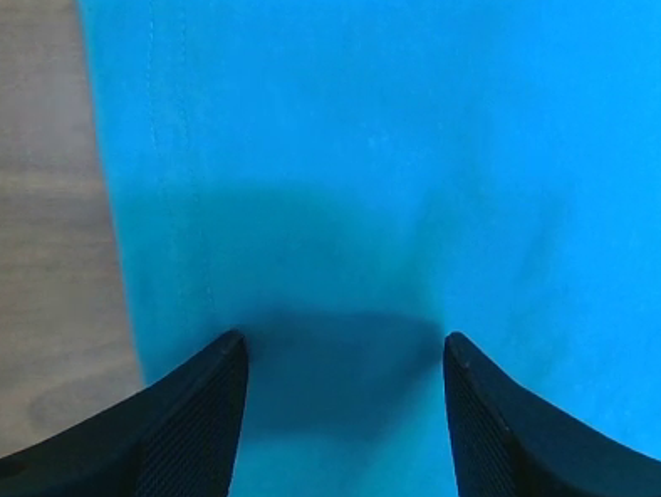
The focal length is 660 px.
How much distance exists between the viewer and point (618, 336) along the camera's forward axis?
0.524ft

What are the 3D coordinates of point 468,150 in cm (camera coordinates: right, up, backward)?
(3.1, 2.2, -14.8)

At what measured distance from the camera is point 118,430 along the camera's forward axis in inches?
3.56

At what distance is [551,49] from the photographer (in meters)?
0.143

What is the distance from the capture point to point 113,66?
139 millimetres

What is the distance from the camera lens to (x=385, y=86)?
0.470ft

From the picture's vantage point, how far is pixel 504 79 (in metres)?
0.144

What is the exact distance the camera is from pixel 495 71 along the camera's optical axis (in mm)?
144

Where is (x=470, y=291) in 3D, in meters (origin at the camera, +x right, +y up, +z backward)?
(0.034, -0.010, -0.155)

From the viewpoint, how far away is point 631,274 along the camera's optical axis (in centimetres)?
15.6

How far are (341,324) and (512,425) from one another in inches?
2.82

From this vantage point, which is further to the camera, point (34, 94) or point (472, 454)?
point (34, 94)

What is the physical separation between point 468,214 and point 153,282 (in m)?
0.074

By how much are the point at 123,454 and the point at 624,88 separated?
129 mm

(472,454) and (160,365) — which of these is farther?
(160,365)

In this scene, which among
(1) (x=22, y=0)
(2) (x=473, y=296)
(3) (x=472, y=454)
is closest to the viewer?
(3) (x=472, y=454)

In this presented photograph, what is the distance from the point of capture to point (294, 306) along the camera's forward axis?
15.4 centimetres

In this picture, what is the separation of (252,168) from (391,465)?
0.082m

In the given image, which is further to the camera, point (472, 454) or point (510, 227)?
point (510, 227)

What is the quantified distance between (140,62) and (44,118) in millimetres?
23

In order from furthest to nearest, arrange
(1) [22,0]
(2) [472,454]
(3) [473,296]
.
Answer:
(3) [473,296] → (1) [22,0] → (2) [472,454]

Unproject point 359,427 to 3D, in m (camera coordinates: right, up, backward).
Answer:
(0.007, -0.044, -0.162)

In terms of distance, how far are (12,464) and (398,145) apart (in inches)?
3.88
